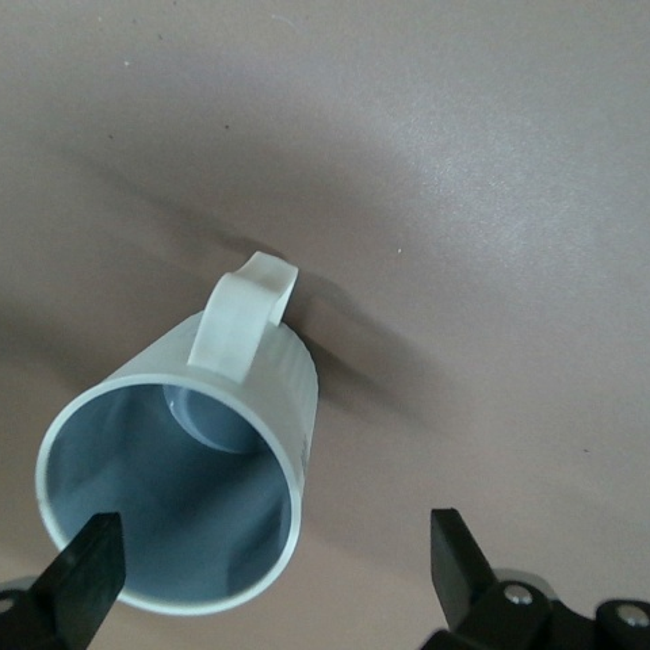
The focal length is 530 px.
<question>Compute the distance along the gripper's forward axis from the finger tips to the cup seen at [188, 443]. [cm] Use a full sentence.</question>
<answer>The approach-axis offset between the TCP and the cup seen at [188, 443] is 7.7cm.</answer>
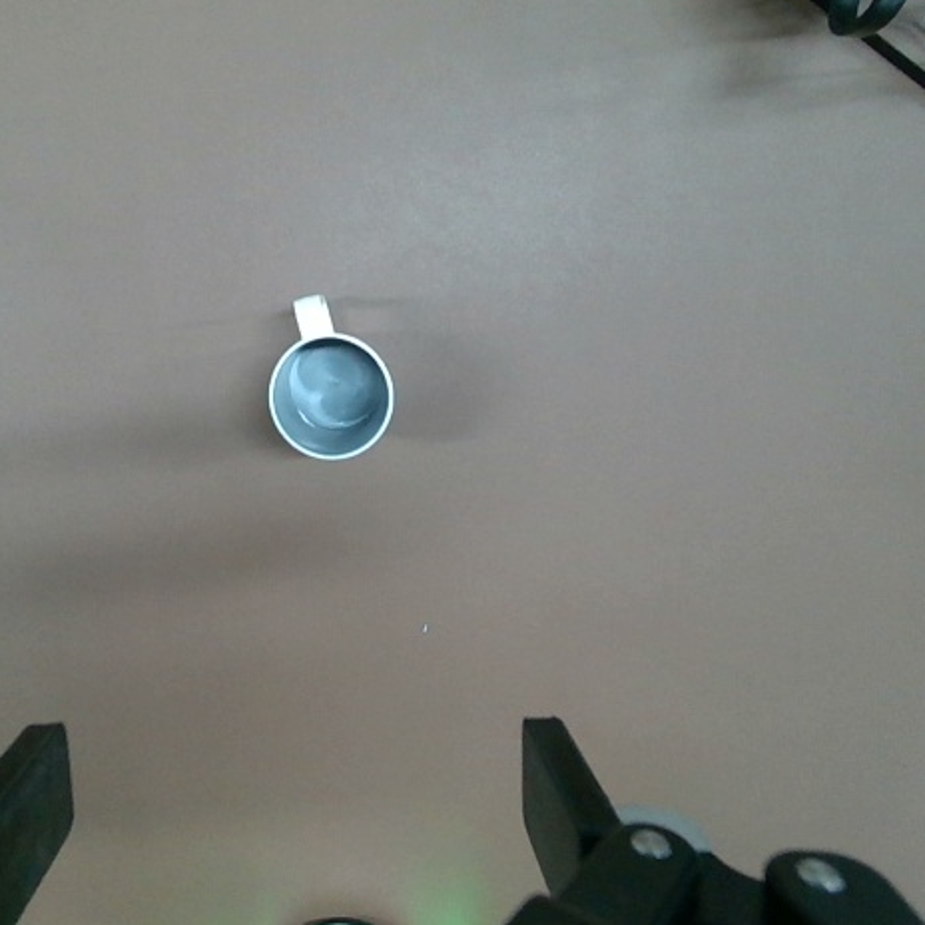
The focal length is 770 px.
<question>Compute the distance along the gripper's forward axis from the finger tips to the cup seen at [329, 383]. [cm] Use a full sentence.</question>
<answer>The approach-axis offset between the TCP and the cup seen at [329, 383] is 43.5cm.</answer>
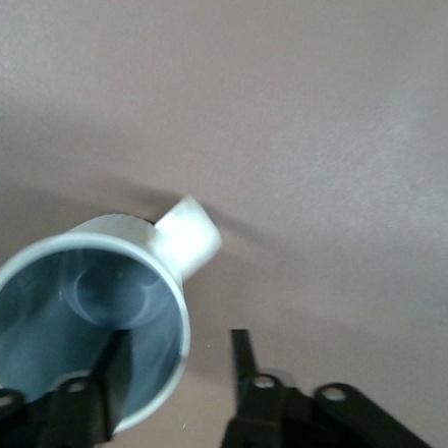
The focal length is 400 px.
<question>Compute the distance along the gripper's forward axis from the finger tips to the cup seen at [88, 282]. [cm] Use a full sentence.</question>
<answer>The approach-axis offset between the TCP and the cup seen at [88, 282] is 6.4cm.</answer>
